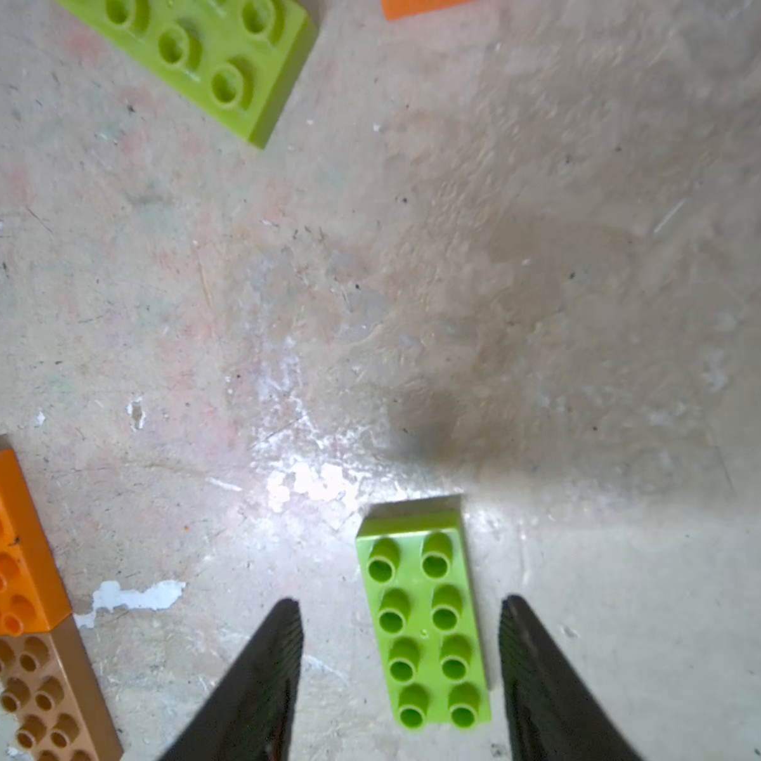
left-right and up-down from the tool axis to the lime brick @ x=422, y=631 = 1 centimeter right, 3 centimeters down
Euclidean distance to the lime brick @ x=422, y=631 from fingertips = 4 centimeters
